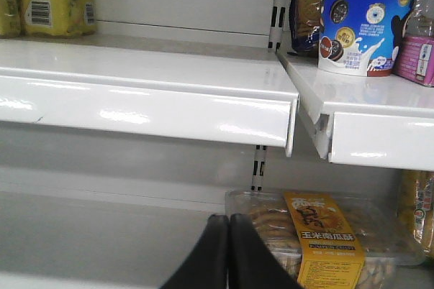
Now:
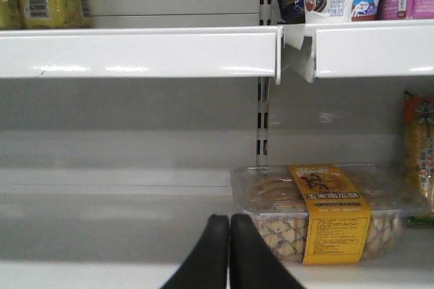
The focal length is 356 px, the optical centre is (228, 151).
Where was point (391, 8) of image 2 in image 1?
[410, 67]
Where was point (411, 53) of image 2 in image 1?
[432, 146]
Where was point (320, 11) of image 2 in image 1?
[335, 60]
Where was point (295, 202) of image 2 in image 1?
[289, 239]
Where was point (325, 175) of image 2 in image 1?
[321, 209]
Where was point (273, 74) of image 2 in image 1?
[284, 144]
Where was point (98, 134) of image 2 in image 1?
[92, 140]
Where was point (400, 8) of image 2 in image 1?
[419, 72]
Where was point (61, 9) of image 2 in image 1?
[65, 18]
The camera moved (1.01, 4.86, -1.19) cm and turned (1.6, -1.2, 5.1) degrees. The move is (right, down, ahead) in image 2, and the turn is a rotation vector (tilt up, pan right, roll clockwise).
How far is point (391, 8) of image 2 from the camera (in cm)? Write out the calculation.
In image 1: (410, 67)
Lens distortion: small
Without the rotation = (410, 67) rotated by (-1.6, 1.2, -5.1) degrees = (410, 60)
Disparity in y = 60 − 8 = 52 px
Pixels from centre = 60 − 151 = -91 px
Depth = (focal length × move down − pixels from centre × move ahead) ÷ disparity = (356 × 4.86 − (-91) × (-1.19)) ÷ 52 = (1730.16 − 108.29) ÷ 52 = 1621.87 ÷ 52 = 31.2 cm
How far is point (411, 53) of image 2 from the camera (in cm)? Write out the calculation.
In image 1: (432, 146)
Lens distortion: small
Without the rotation = (432, 146) rotated by (-1.6, 1.2, -5.1) degrees = (441, 137)
Disparity in y = 137 − 53 = 84 px
Pixels from centre = 137 − 151 = -14 px
Depth = (focal length × move down − pixels from centre × move ahead) ÷ disparity = (356 × 4.86 − (-14) × (-1.19)) ÷ 84 = (1730.16 − 16.66) ÷ 84 = 1713.5 ÷ 84 = 20.4 cm
